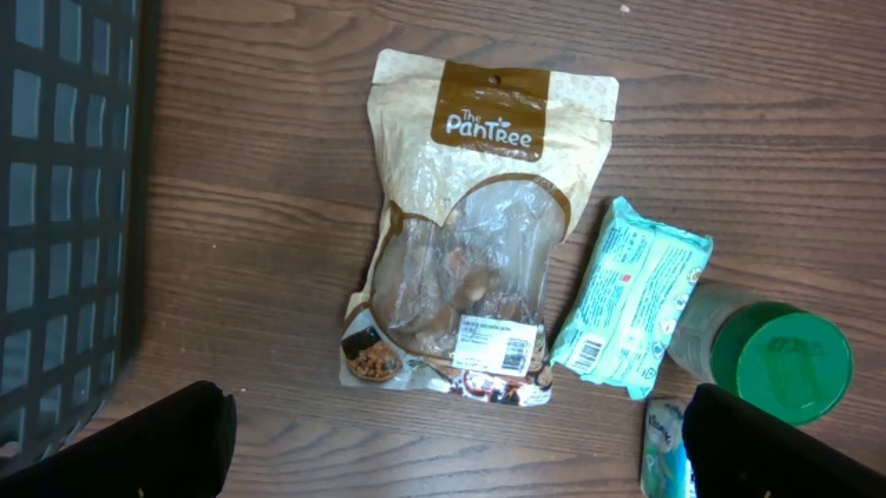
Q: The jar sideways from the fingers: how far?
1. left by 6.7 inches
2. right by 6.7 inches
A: 2.
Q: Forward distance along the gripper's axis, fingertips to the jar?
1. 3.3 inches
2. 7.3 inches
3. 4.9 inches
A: 3.
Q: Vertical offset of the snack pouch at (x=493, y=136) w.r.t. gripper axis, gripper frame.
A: Up by 0.5 inches.
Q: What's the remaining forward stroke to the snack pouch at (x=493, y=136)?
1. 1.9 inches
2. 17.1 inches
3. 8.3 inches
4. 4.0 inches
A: 3.
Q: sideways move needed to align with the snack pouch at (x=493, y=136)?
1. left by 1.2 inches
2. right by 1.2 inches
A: 2.
